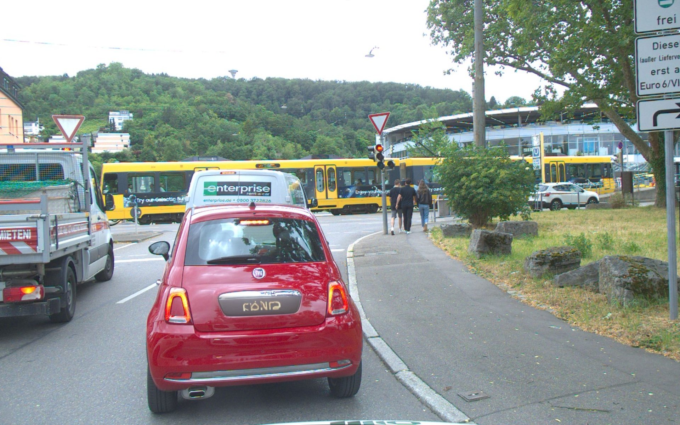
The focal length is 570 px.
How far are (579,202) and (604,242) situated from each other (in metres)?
19.7

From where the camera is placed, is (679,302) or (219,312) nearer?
(219,312)

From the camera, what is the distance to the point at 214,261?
4.10 m

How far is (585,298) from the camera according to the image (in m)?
7.43

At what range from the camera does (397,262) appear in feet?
38.9

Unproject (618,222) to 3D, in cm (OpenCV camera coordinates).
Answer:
(872, 40, 1828)

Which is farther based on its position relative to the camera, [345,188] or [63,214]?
[345,188]

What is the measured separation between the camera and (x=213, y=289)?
4017mm

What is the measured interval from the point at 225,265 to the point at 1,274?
350cm

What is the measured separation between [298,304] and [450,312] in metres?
3.57

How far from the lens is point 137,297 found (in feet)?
30.0

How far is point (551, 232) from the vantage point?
1608 cm

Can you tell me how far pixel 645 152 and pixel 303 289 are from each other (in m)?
24.3

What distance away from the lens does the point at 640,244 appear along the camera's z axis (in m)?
11.8

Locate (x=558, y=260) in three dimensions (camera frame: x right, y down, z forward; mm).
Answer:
(3234, 744, 8674)

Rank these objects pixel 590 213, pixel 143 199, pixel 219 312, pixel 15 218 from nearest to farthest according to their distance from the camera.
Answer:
pixel 219 312, pixel 15 218, pixel 590 213, pixel 143 199

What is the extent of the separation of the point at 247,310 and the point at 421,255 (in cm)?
909

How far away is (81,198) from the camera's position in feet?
28.7

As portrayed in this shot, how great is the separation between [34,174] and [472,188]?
41.4ft

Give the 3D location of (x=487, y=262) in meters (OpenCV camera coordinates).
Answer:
(2.62, 0.94, 10.55)

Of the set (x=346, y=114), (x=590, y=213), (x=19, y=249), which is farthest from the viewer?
(x=346, y=114)

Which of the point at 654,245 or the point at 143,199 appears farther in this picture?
the point at 143,199

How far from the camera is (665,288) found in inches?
255
